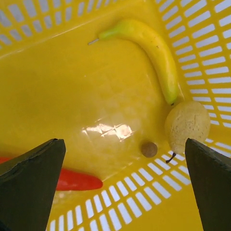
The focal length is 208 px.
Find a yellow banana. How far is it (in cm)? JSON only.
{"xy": [155, 53], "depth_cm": 32.1}
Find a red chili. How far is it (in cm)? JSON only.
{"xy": [75, 180], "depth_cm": 31.4}
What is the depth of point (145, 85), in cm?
35.3
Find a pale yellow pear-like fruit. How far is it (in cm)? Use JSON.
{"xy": [186, 124], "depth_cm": 30.7}
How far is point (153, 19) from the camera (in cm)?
33.5
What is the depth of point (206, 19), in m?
0.260
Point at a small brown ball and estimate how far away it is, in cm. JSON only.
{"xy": [149, 149], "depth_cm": 34.5}
